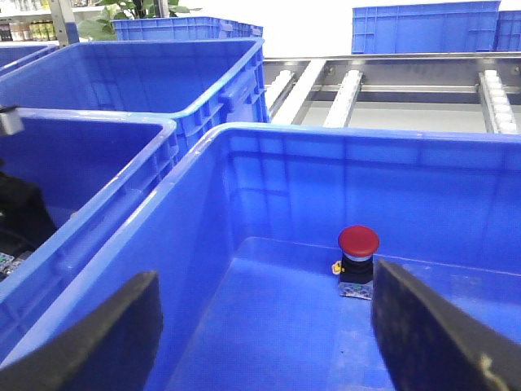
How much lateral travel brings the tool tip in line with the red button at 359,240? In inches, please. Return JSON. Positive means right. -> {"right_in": 3.6}
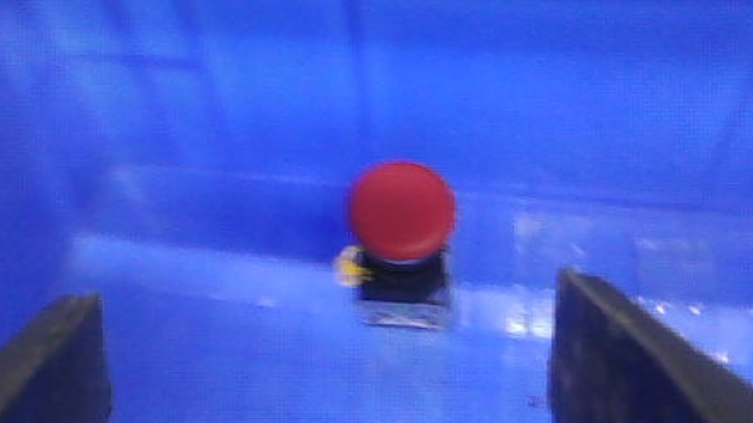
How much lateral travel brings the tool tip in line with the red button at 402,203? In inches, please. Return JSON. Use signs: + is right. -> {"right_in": 1.1}
